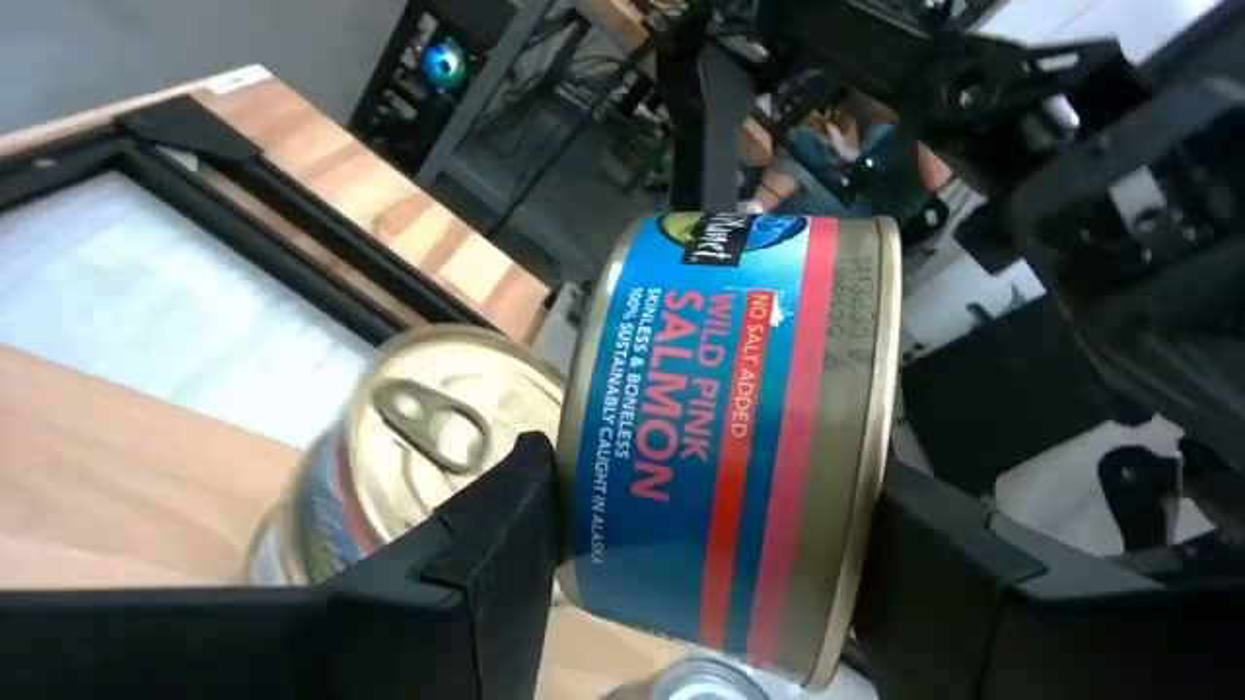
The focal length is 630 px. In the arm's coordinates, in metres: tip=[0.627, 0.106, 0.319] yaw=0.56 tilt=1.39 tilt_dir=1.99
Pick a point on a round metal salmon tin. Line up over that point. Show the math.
Round metal salmon tin: at (730, 438)
Going straight down, the gripper lands at: (686, 465)
Gap right in the picture ≈ -0.010 m (as if seen from straight overhead; perspective puts the point's pixel right of the landing spot)
Gap up in the picture ≈ -0.017 m (as if seen from straight overhead; perspective puts the point's pixel above the landing spot)
Picture right, in the arm's axes = (cos(yaw), sin(yaw)) = (cos(0.56), sin(0.56)) = (0.847, 0.531)
Picture up, in the arm's axes = (-sin(yaw), cos(yaw)) = (-0.531, 0.847)
Move = gap right × picture right + gap up × picture up = -0.010 × (0.847, 0.531) + (-0.017) × (-0.531, 0.847) = (0.001, -0.020) m
Target = tip + move = (0.627, 0.106) + (0.001, -0.020) = (0.628, 0.086) m
Distance to move = √(0.001² + (-0.020)²) = 0.02002 m
Lined up before the move (within 0.02 m)? 0.02002 ≥ 0.02, so no
